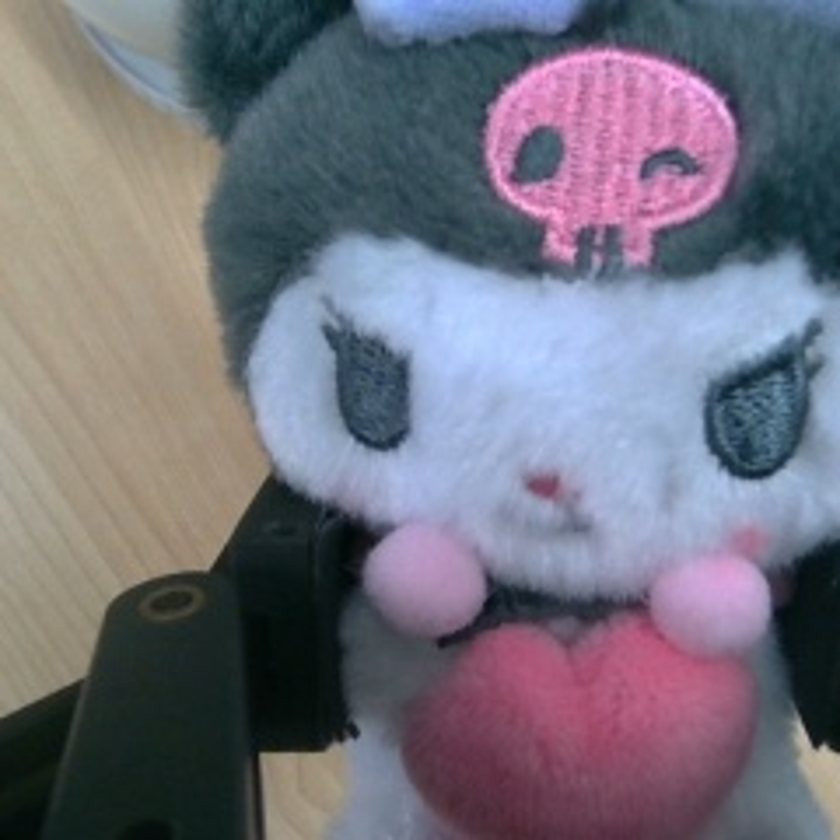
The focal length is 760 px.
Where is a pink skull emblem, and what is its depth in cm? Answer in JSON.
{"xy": [614, 131], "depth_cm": 6.2}
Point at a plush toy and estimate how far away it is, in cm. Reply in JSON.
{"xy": [607, 229], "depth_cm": 6.4}
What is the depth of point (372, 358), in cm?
7.0
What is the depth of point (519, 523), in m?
0.072
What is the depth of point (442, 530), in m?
0.074
